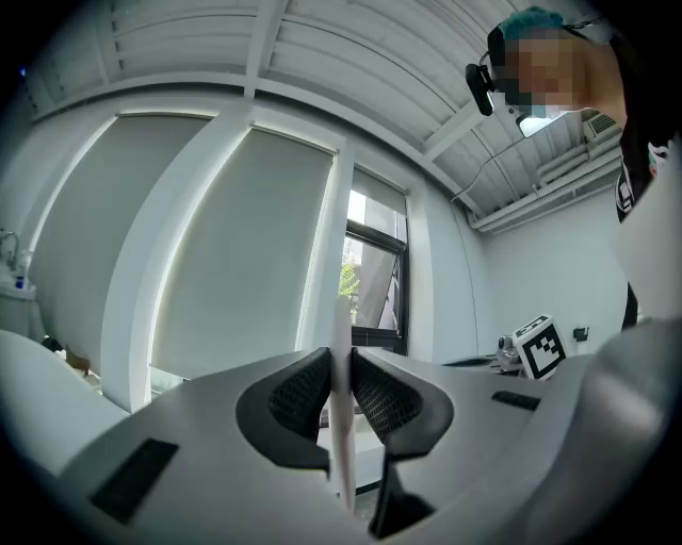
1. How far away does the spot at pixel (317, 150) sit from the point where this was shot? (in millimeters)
Looking through the camera, the spot at pixel (317, 150) is about 1209 millimeters away.
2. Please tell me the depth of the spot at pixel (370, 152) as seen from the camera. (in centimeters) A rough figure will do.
From the viewpoint of this photo, the spot at pixel (370, 152) is 124 centimeters away.
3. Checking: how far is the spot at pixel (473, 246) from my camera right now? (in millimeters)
The estimated depth of the spot at pixel (473, 246) from the camera is 1715 millimeters.
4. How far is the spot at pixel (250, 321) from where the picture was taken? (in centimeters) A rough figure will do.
The camera sees the spot at pixel (250, 321) at a depth of 78 centimeters.
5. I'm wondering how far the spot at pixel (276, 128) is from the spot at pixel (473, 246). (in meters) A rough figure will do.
The Euclidean distance from the spot at pixel (473, 246) to the spot at pixel (276, 128) measures 2.51 meters.
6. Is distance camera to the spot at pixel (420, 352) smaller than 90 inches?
Yes
